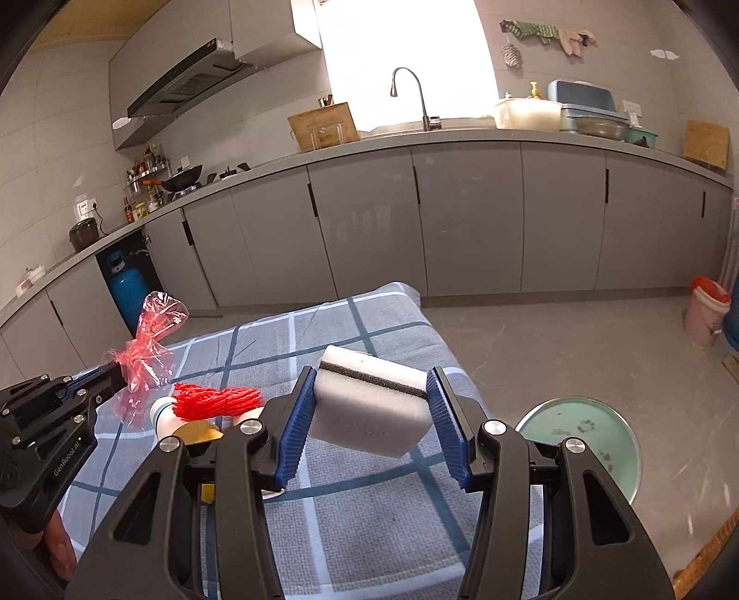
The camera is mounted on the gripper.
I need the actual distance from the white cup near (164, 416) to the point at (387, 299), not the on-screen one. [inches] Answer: About 14.9 inches.
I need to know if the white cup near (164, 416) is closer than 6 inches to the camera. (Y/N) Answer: N.
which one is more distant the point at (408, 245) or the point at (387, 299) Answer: The point at (408, 245).
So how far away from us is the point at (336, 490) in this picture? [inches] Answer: About 8.3 inches.
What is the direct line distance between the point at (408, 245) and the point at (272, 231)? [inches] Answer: About 24.7 inches.
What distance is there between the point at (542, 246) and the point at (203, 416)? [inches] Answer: About 48.7 inches.
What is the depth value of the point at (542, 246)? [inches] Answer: About 40.2 inches.
